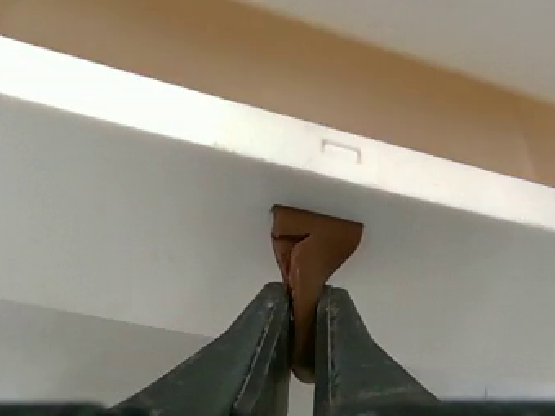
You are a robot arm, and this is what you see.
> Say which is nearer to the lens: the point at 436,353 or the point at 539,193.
the point at 539,193
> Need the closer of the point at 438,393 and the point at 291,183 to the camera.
the point at 291,183
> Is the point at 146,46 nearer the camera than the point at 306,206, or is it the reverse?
the point at 306,206
